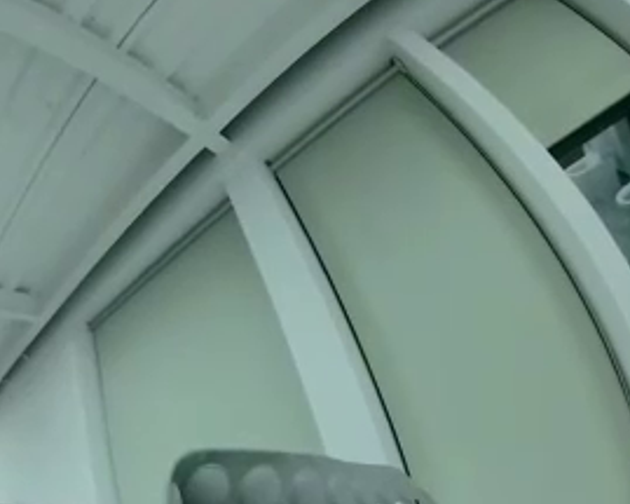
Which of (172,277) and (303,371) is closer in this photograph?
(303,371)

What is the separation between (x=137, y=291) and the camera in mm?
2149

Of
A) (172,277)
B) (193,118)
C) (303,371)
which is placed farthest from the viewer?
(172,277)

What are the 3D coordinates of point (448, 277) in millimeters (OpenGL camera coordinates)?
(498, -83, -1387)

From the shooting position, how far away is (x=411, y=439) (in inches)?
48.17

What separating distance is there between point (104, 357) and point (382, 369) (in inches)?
75.54

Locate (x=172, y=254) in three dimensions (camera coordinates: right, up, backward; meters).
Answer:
(-0.855, 0.008, -2.067)

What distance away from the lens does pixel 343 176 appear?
1722mm

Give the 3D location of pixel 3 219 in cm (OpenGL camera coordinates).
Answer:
(-179.4, 30.3, -159.9)

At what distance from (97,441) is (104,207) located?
61.79 inches

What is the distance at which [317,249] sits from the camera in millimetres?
1658

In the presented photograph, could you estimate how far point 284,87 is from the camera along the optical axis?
5.748 ft

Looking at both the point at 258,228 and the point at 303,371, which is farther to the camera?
the point at 258,228

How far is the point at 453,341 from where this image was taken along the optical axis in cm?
129.9

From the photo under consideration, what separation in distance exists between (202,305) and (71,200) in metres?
1.031

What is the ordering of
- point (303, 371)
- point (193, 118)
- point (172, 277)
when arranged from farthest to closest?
point (172, 277) > point (193, 118) > point (303, 371)

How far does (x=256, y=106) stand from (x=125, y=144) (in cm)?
71.4

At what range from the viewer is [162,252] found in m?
2.046

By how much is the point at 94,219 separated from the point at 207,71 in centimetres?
113.0

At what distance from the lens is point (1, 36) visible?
1025mm

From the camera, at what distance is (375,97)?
1.772 meters

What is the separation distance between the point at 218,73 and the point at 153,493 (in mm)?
2324
